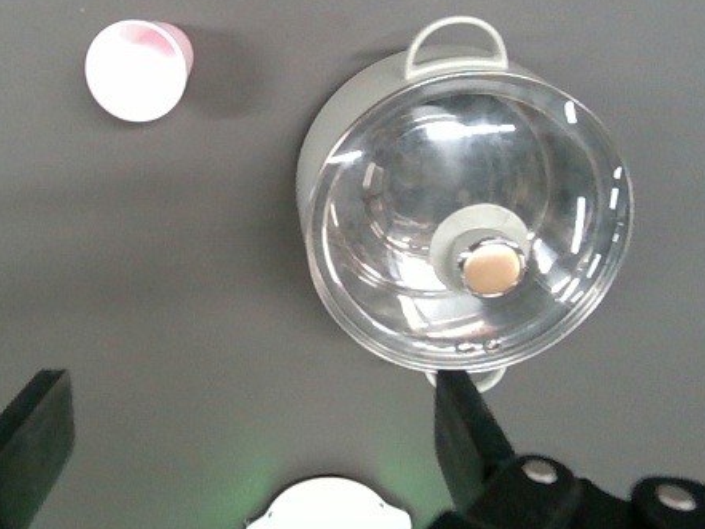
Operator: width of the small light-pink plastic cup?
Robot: 77 millimeters.
